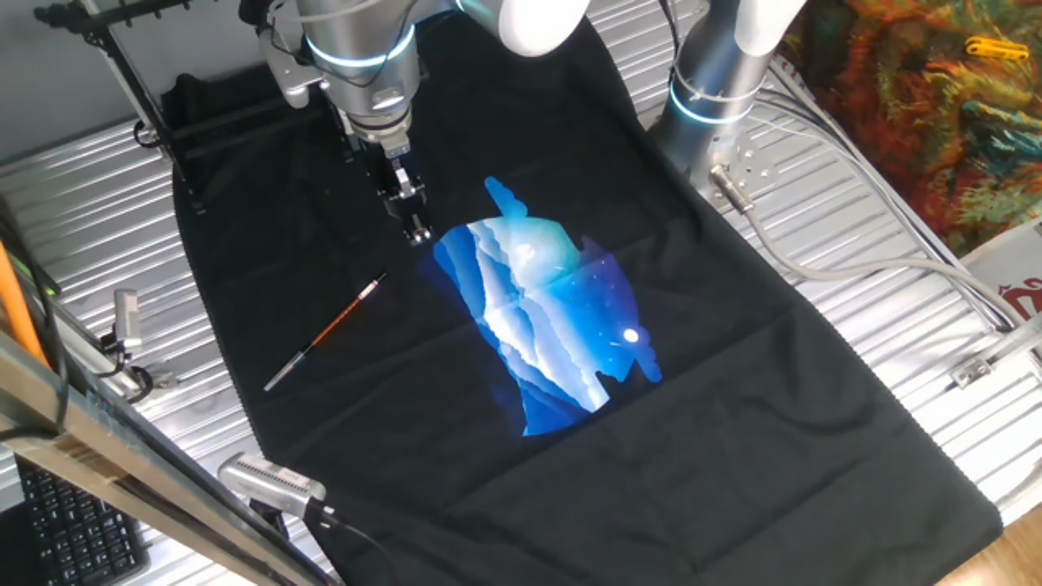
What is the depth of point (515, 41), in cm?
63.9
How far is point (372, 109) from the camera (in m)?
0.737
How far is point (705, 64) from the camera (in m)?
1.005
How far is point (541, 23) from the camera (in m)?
0.628
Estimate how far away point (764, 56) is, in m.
0.988
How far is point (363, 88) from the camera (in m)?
0.711
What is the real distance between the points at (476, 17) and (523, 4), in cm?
6.2
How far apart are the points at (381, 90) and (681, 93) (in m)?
0.519
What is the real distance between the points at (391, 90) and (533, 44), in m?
0.158
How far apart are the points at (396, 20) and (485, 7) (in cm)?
8.7
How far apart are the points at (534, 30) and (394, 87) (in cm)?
16.4
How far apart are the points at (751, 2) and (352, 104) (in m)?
0.486
